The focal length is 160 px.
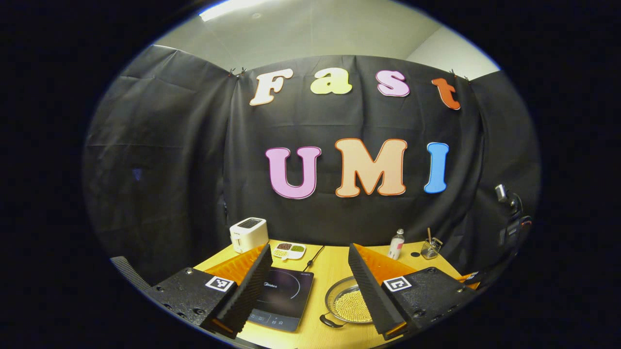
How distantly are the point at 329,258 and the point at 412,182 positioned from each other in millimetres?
582

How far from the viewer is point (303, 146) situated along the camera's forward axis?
77.3 centimetres

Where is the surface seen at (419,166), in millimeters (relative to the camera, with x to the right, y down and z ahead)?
(537, -63, 623)

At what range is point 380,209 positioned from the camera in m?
0.701

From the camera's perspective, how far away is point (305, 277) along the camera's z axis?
1.488 ft

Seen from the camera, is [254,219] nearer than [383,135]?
No

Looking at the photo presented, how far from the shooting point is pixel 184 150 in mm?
625

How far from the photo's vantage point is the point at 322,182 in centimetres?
76.3

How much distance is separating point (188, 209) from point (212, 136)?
1.737 feet

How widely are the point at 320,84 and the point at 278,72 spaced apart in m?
0.344

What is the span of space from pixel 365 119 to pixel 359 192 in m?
0.408

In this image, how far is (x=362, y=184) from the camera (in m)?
0.705

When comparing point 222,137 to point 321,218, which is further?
point 222,137

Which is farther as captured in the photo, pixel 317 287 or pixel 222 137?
pixel 222 137

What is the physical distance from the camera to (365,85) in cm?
65.3

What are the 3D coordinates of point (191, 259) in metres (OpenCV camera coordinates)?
(-0.700, 0.544, 0.594)

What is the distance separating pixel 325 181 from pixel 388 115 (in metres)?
0.493

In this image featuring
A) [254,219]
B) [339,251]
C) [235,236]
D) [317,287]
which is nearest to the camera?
[317,287]

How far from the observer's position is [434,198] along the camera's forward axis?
24.45 inches

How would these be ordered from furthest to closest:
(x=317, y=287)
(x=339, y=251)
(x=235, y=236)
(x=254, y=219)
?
(x=254, y=219), (x=339, y=251), (x=235, y=236), (x=317, y=287)

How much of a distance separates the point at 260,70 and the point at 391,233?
1.496 meters

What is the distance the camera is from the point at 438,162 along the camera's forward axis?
585mm

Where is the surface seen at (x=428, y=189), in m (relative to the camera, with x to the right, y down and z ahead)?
(0.592, 0.063, 0.615)
